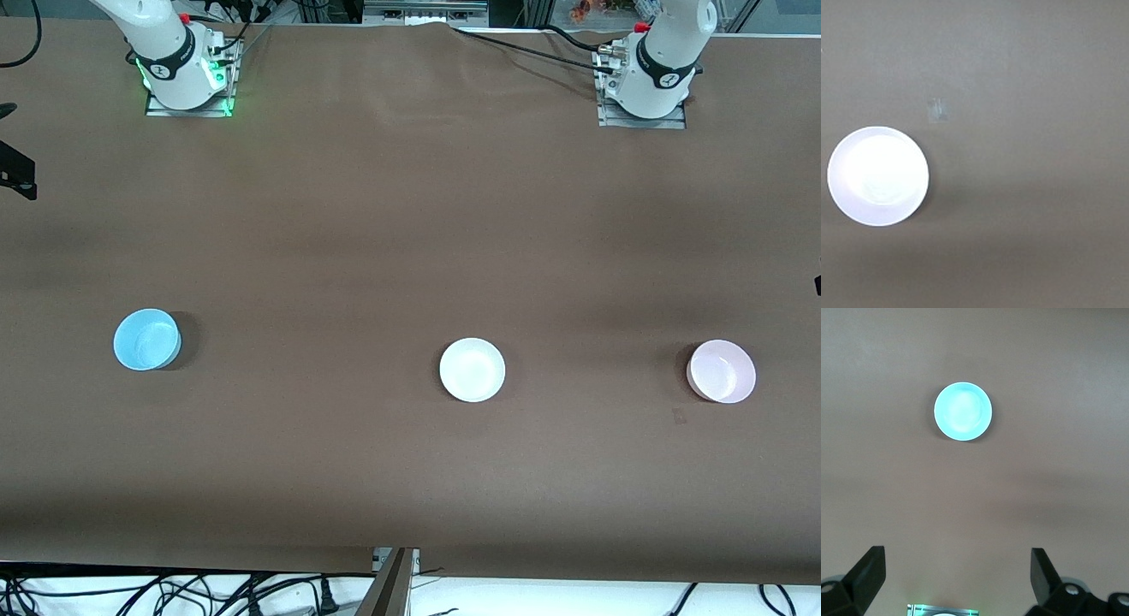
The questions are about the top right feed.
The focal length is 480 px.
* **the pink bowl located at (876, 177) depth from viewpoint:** 23.9 in.
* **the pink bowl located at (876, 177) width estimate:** 4.9 in.
